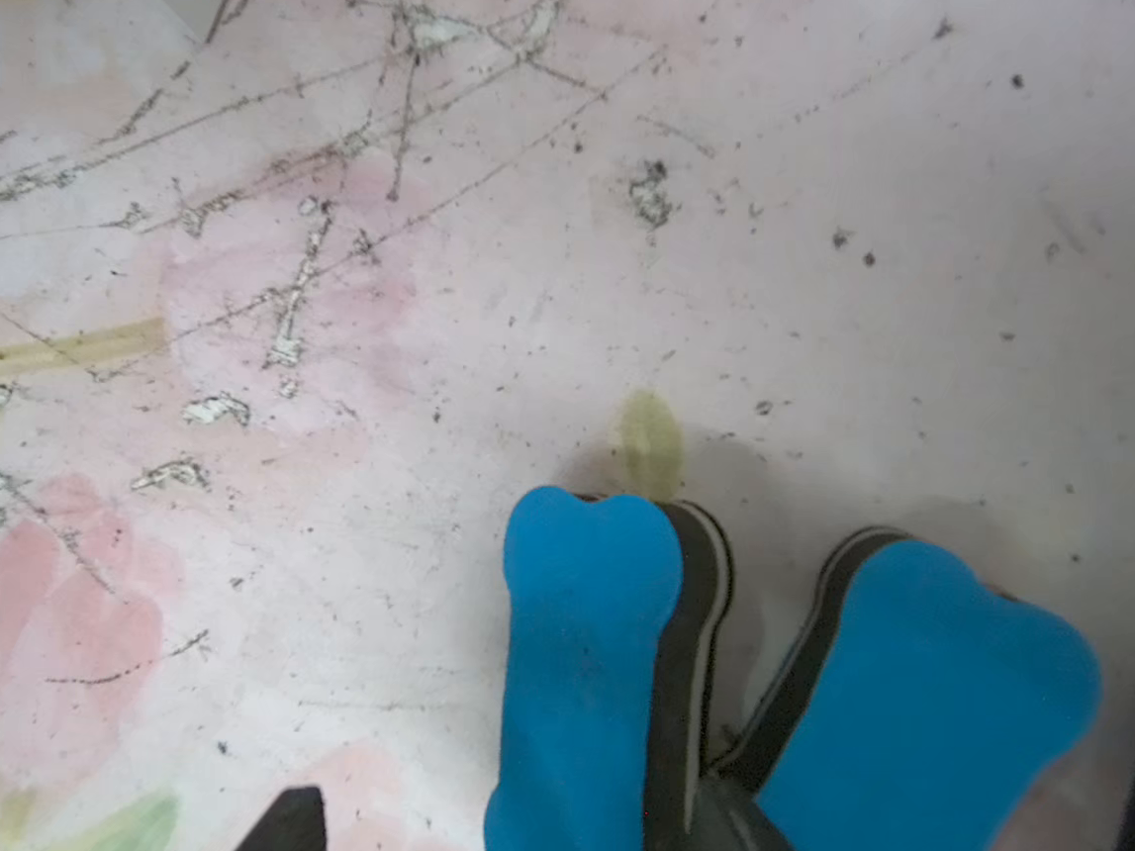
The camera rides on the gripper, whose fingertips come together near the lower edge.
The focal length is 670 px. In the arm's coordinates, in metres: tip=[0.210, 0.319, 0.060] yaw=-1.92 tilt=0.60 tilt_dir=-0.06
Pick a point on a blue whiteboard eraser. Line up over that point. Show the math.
Blue whiteboard eraser: pixel (578, 736)
Going straight down, the gripper lands at: (530, 764)
Error right in the picture ~ 0.009 m
Error up in the picture ~ 0.005 m
Picture right, in the arm's axes = (cos(yaw), sin(yaw)) = (cos(-1.92), sin(-1.92)) = (-0.342, -0.940)
Picture up, in the arm's axes = (-sin(yaw), cos(yaw)) = (0.940, -0.342)
Move = error right * picture right + error up * picture up = 0.009 * (-0.342, -0.940) + 0.005 * (0.940, -0.342) = (0.002, -0.010) m
Goal = tip + move = (0.210, 0.319) + (0.002, -0.010) = (0.212, 0.309) m
Distance to move = sqrt(0.002**2 + (-0.010)**2) = 0.010 m
Already lined up (within 0.02 m)? 0.010 < 0.02, so yes
